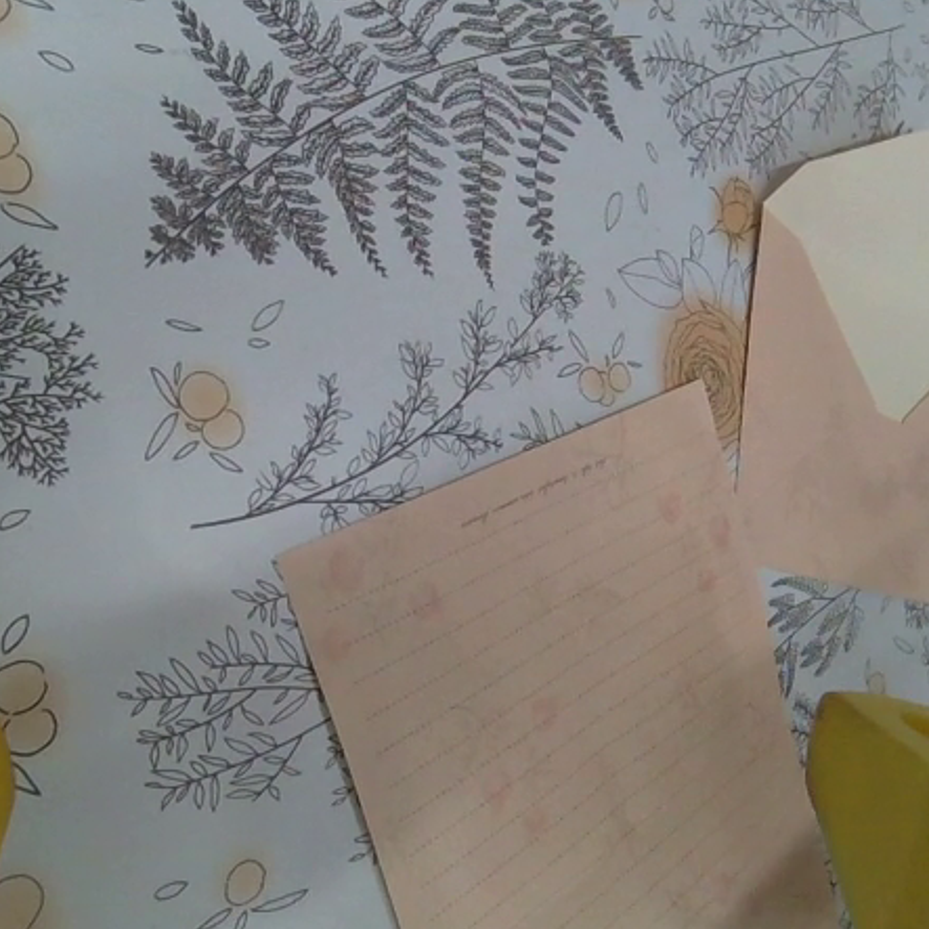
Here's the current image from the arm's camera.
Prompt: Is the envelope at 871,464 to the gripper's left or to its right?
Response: Should be right.

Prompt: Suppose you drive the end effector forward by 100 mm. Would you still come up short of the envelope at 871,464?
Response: yes

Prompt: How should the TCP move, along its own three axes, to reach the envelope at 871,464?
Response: The gripper should go 165 mm right, 57 mm down and 180 mm forward.

